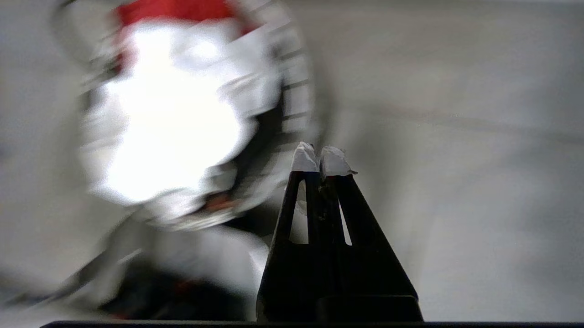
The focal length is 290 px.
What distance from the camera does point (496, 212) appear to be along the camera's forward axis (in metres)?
0.620

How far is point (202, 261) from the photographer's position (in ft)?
1.707

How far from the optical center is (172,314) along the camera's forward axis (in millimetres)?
547

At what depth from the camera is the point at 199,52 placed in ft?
1.104

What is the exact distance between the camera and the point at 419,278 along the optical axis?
663mm

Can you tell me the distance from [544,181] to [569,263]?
16.9 cm

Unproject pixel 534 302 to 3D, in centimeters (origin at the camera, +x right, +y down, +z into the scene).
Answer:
(49.6, 28.4, 60.7)

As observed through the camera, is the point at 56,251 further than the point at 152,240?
Yes

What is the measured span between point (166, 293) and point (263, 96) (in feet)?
1.364

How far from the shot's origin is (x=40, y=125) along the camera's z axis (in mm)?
961

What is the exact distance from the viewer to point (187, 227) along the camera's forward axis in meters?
0.423

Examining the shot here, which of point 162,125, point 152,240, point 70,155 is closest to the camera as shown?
point 162,125

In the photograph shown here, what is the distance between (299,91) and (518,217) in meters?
0.548

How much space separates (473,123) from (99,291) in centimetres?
83.8

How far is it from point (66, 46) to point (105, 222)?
22.39 inches

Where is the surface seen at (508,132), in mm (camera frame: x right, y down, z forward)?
(448, -67, 615)

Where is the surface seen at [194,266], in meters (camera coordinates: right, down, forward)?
(-0.175, 0.181, 0.525)

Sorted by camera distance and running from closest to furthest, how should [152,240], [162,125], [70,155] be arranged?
[162,125], [152,240], [70,155]

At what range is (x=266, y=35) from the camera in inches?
15.82

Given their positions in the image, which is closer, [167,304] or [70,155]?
[167,304]

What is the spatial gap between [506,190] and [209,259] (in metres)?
0.610

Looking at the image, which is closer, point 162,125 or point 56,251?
point 162,125

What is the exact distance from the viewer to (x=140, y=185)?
36.3 cm
